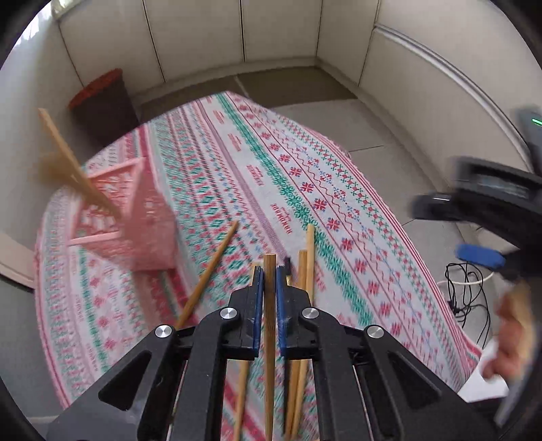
Estimate how far from the lens the spot at pixel (365,147) is.
1. 65.3 centimetres 2. 31.1 centimetres
Answer: 1
Estimate how far from the lens the spot at pixel (221,275) is.
1. 30.7 centimetres 2. 20.8 centimetres
Answer: 2
Estimate how far from the lens the spot at pixel (297,284) is.
1. 20.3 centimetres 2. 37.1 centimetres
Answer: 1
Estimate how far from the lens the spot at pixel (283,183) is.
1. 25.9 centimetres 2. 13.7 centimetres
Answer: 1
Estimate how far from the lens the spot at pixel (412,87) is.
1. 14.0 centimetres 2. 46.3 centimetres 3. 25.5 centimetres 4. 84.2 centimetres
Answer: 2
Estimate how far from the lens the spot at pixel (99,259) is.
1. 21.0 centimetres 2. 11.0 centimetres
Answer: 1
Give me the range from the camera to the spot at pixel (239,348).
1. 1.6 centimetres 2. 12.7 centimetres 3. 3.1 centimetres 4. 6.3 centimetres
Answer: 4
